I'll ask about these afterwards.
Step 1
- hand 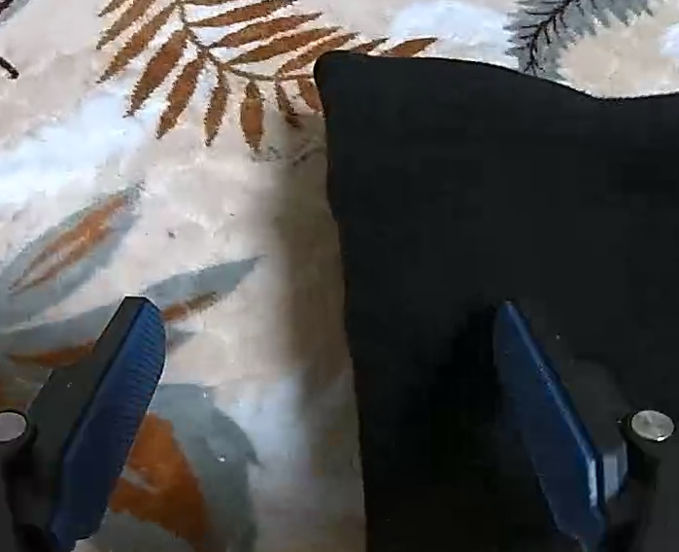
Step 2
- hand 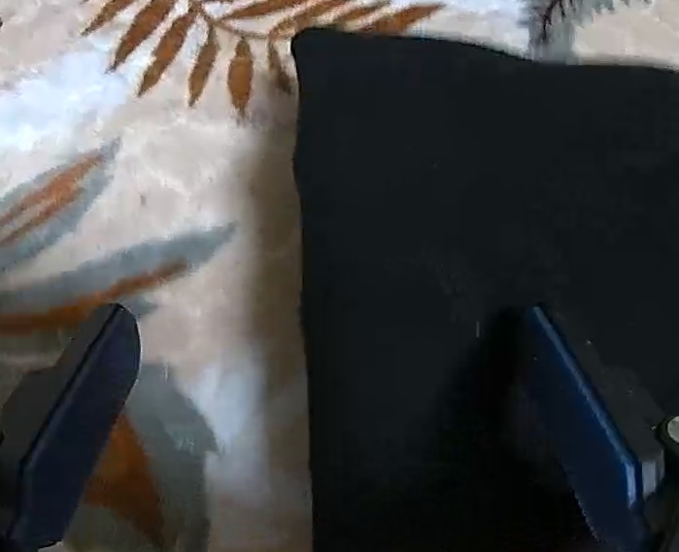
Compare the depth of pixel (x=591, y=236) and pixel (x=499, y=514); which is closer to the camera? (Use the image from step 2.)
pixel (x=499, y=514)

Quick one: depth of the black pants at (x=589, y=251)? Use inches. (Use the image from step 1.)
6.3 inches

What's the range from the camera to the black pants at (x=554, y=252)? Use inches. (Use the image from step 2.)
5.5 inches

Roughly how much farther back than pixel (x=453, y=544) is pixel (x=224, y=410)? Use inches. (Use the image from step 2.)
1.9 inches

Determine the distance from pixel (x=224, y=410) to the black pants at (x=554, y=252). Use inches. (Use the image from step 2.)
3.8 inches

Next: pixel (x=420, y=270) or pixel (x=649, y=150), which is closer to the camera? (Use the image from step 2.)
pixel (x=420, y=270)

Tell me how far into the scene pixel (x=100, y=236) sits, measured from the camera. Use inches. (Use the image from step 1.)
7.7 inches

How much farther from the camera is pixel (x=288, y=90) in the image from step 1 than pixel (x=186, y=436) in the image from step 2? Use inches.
3.3 inches

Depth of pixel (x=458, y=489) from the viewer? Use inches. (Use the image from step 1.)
5.2 inches

